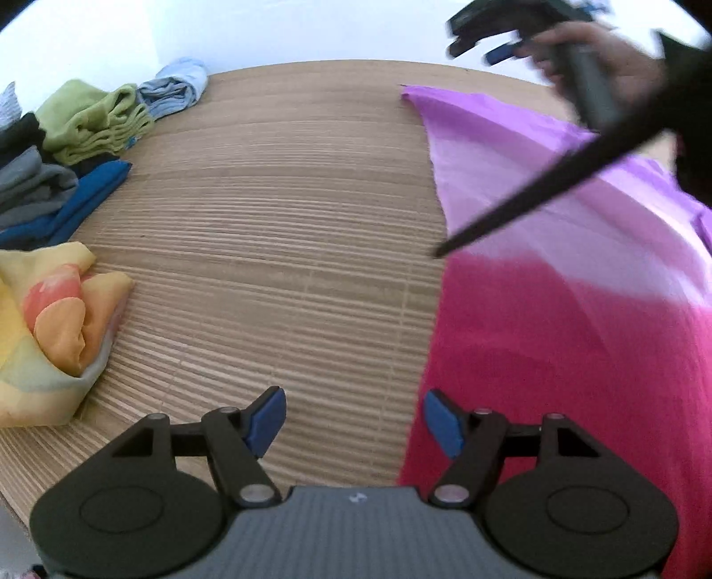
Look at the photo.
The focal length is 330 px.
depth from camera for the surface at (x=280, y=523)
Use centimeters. 4.7 cm.
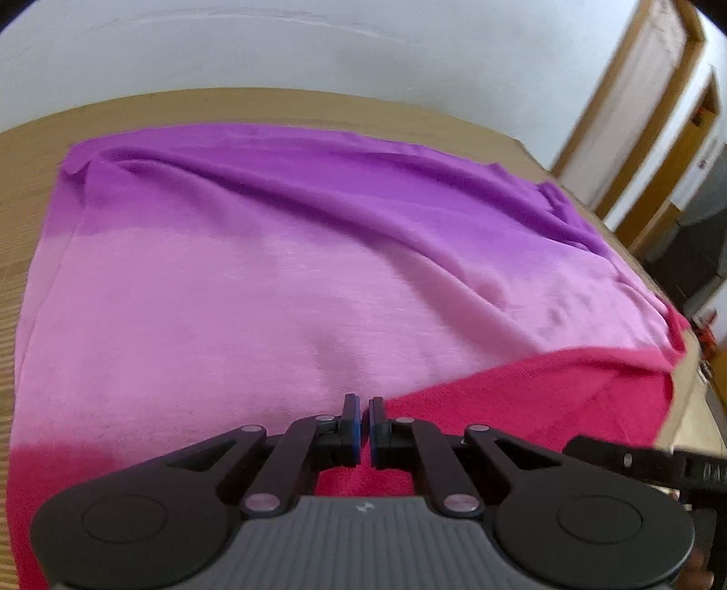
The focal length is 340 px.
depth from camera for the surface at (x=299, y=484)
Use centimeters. 6.6 cm.
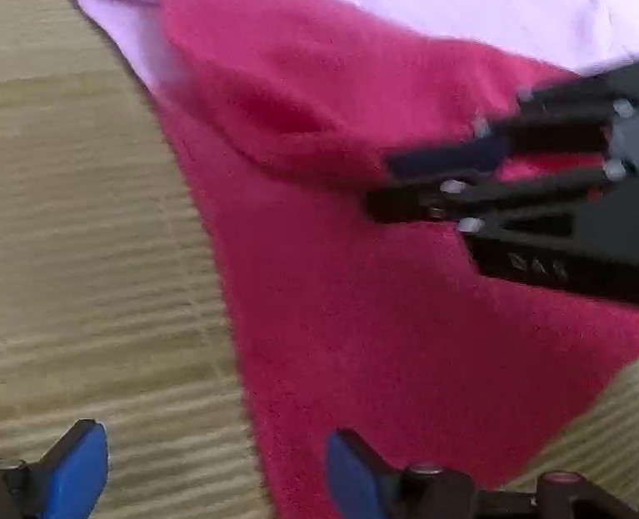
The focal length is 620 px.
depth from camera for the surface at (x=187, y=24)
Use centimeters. 28.6 cm.
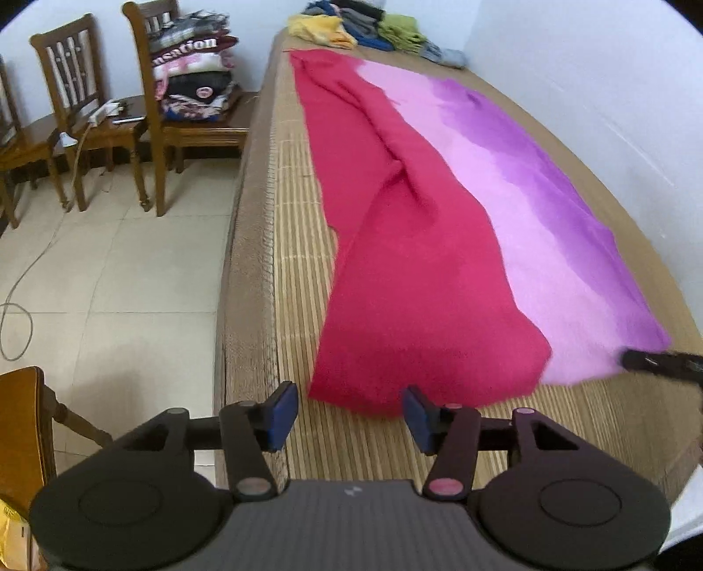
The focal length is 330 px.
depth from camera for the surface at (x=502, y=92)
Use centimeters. 98.7 cm.
